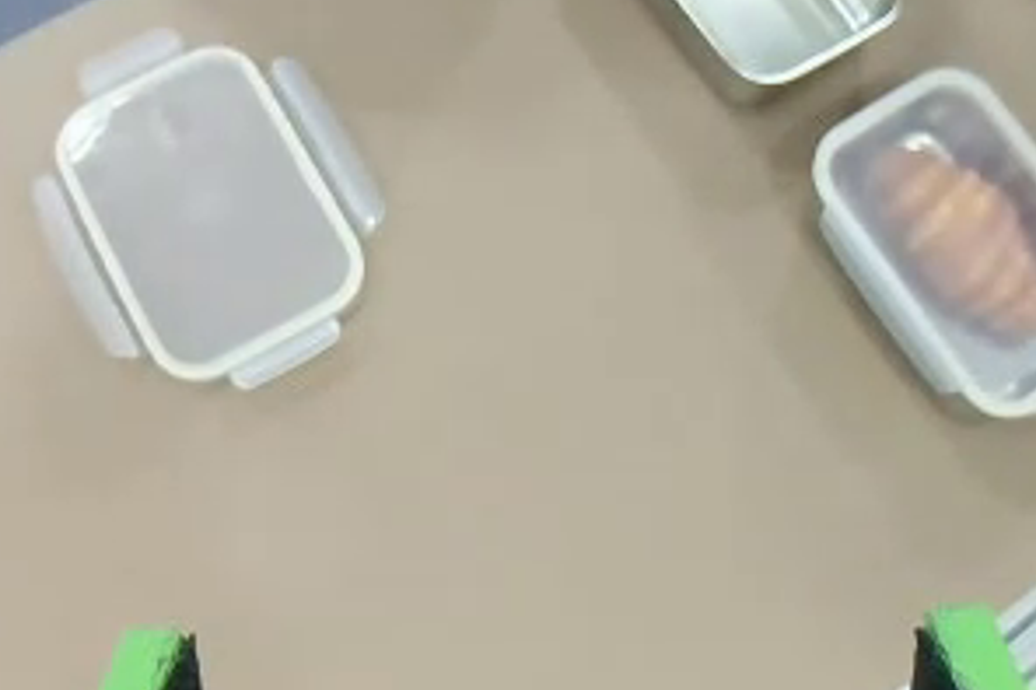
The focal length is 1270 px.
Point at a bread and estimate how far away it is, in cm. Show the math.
Location: (953, 225)
Edges: (903, 143), (1027, 338)
Apparent size = √((1027 - 903)² + (338 - 143)²) = 231 px
Physical size ≈ 13.6 cm
Distance = focal length × physical size / apparent size = 1270 × 13.6 / 231 = 74.8 cm
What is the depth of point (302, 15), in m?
0.747
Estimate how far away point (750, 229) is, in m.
0.732
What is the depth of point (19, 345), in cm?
66.9
